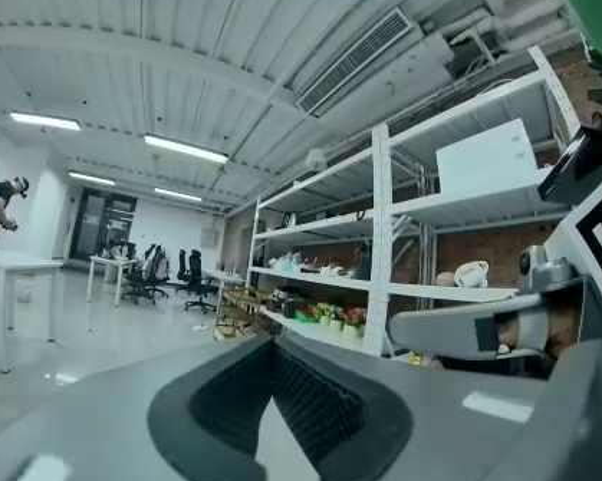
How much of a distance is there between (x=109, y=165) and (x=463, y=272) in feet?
19.376

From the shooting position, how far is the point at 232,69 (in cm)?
160.8

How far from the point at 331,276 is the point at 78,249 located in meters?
6.208

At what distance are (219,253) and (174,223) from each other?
1.421 meters

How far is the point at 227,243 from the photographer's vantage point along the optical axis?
565.1 centimetres

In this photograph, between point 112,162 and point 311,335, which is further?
point 112,162

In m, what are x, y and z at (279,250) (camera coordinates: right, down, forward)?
(-0.326, 0.155, 3.278)

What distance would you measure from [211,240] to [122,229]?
235.0cm

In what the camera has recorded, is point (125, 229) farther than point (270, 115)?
Yes

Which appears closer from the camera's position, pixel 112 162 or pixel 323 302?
pixel 323 302

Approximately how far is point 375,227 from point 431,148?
620mm

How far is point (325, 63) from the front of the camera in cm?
164.0

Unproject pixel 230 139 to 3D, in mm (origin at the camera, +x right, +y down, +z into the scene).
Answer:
(-1040, -1536, 2948)

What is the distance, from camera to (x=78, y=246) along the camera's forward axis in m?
3.754

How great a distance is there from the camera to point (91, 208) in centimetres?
392.6

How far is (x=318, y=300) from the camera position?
2.343 meters

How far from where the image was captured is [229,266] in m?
5.311

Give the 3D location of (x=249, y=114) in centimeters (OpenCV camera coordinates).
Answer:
(-60.8, -157.8, 237.0)

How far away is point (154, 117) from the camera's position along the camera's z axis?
7.450 ft

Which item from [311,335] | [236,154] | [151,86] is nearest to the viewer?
[311,335]

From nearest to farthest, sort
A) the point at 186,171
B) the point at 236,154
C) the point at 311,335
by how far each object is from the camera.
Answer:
the point at 311,335 < the point at 236,154 < the point at 186,171

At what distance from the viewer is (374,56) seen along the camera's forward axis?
4.096 feet

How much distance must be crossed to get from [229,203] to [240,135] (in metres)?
2.733
